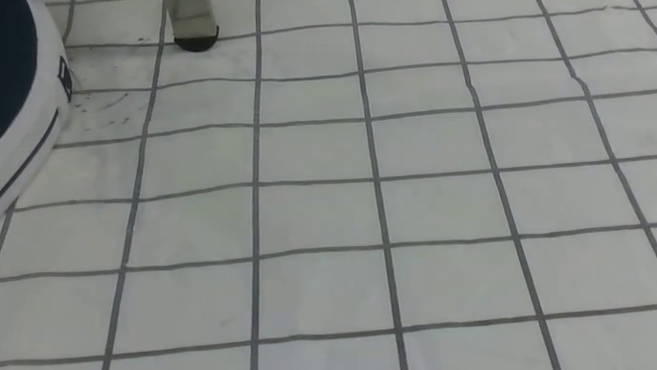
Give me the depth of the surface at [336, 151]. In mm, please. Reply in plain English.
Along the camera's viewing axis, the surface at [336, 151] is 367 mm out.
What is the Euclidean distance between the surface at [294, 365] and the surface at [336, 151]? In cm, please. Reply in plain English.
The estimated distance from the surface at [336, 151] to the surface at [294, 365] is 11.3 cm.
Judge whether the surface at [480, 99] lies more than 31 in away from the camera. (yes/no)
no
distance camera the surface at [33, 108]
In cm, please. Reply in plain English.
From the lens, the surface at [33, 108] is about 36.6 cm away.
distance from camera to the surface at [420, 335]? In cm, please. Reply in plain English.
The distance between the lens and the surface at [420, 335] is 28.7 cm.
